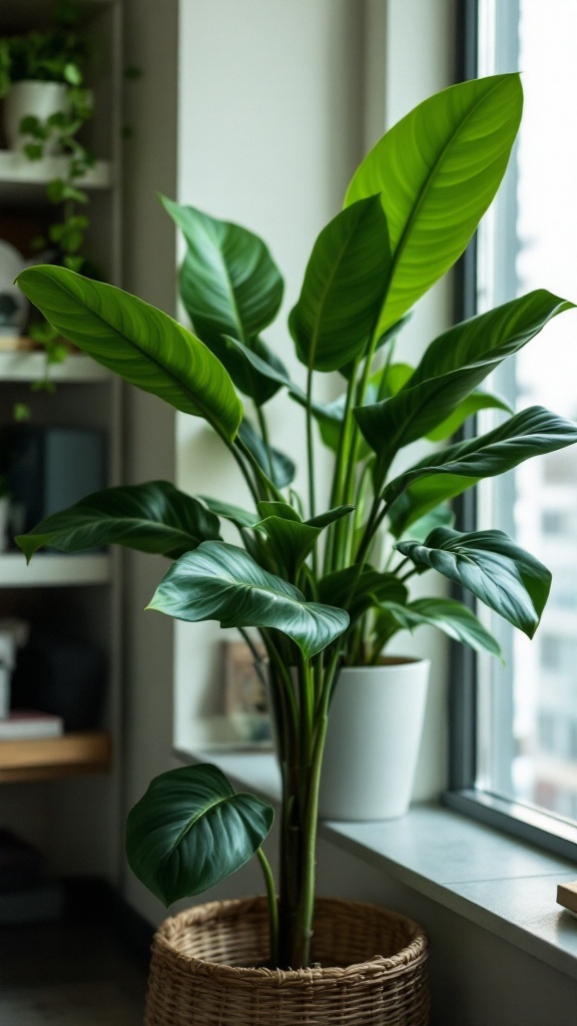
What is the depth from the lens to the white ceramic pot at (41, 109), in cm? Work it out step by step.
Opposite edges: (45, 81), (45, 155)
True span across the line of sight ≈ 14.7 cm
Span in the image = 155 - 81 = 74 px
Focal length ≈ 1260 px
Depth = focal length * true span / span in the image = 1260 * 14.7 / 74 = 250.3 cm
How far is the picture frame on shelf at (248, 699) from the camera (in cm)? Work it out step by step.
Opposite edges: (239, 640), (251, 745)
True span across the line of sight ≈ 19.9 cm
Span in the image = sqrt((251 - 239)^2 + (745 - 640)^2) = 106 px
Depth = focal length * true span / span in the image = 1260 * 19.9 / 106 = 236.5 cm
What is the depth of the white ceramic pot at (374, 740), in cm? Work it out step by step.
Opposite edges: (384, 658), (363, 822)
True span across the line of sight ≈ 25.5 cm
Span in the image = sqrt((384 - 363)^2 + (822 - 658)^2) = 165 px
Depth = focal length * true span / span in the image = 1260 * 25.5 / 165 = 194.7 cm
